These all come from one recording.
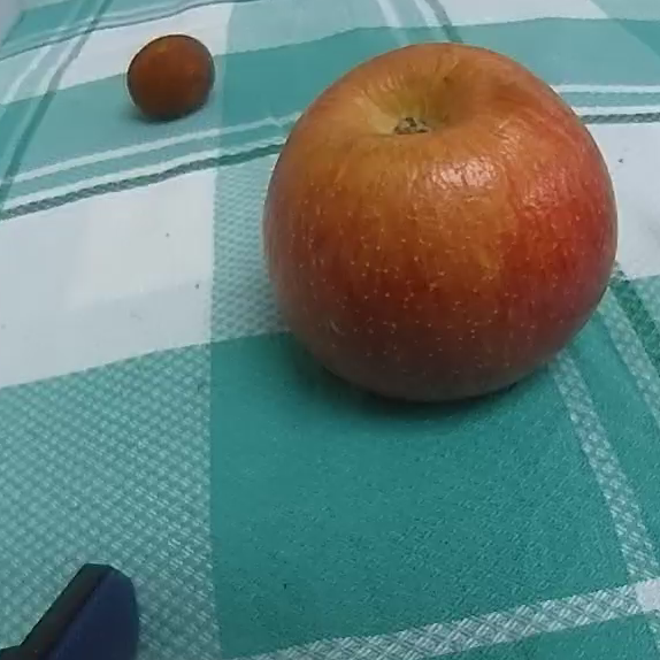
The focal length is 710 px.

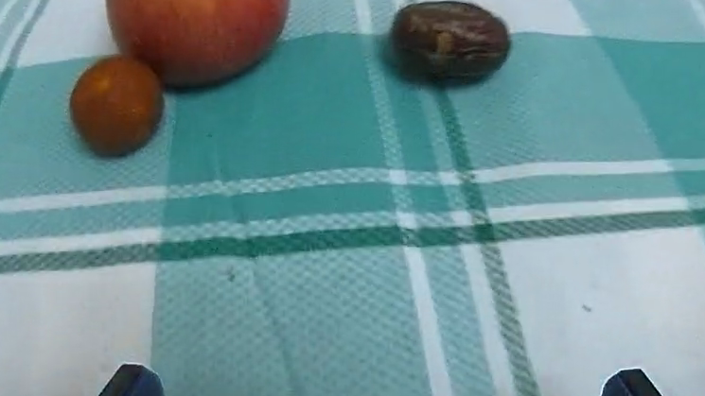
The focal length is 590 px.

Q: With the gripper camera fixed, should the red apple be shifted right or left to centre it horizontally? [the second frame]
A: Right.
